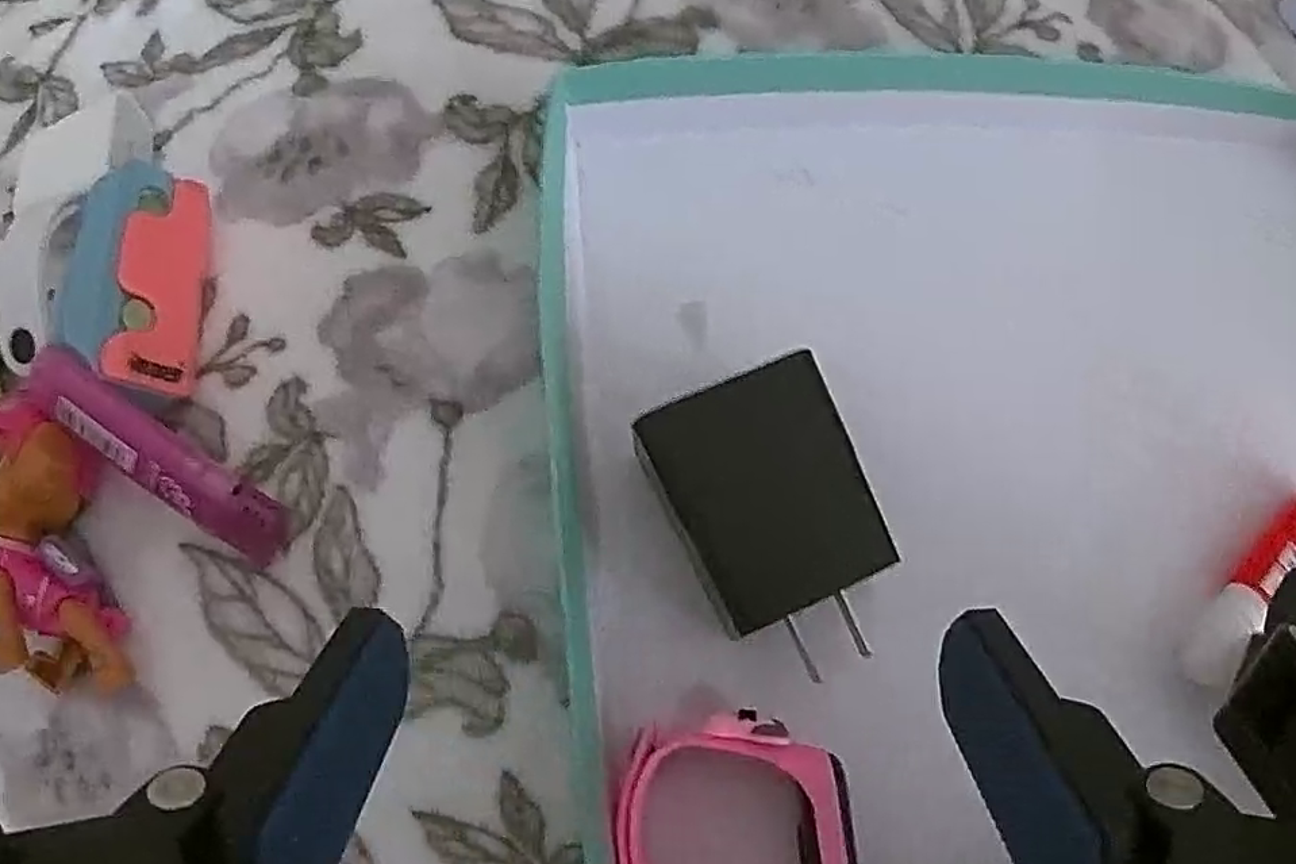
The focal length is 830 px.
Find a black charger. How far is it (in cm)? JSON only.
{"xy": [758, 509], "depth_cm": 16.7}
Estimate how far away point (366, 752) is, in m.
0.093
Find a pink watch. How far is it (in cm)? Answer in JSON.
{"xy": [738, 853], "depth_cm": 16.8}
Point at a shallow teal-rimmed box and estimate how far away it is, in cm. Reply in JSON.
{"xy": [553, 340], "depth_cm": 18.1}
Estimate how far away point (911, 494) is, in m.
0.197
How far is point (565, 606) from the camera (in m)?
0.161
